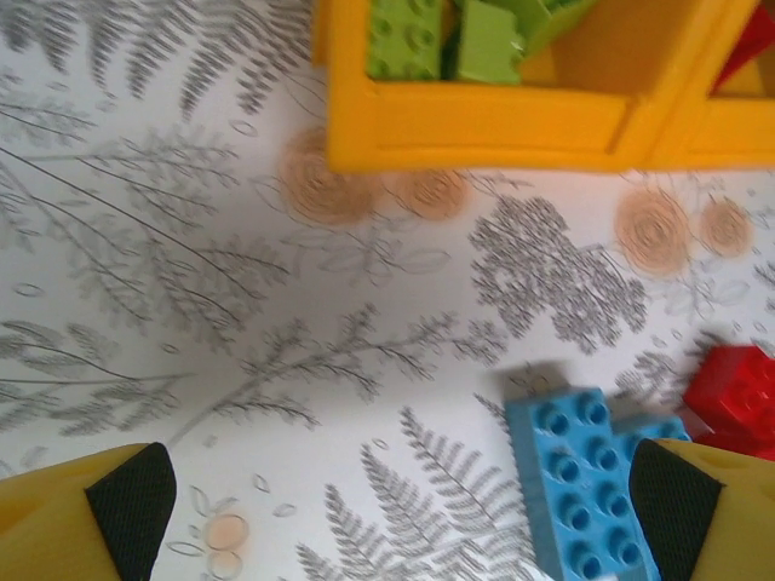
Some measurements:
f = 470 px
- To the gripper's fingertips, which is closer: the blue brick seen at 574,484 or the small lime green lego seen at 491,51?
= blue brick
- Which is the farther of the red lego seen at 730,392 and the light blue lego seen at 631,430 from the gripper's fingertips?
= red lego
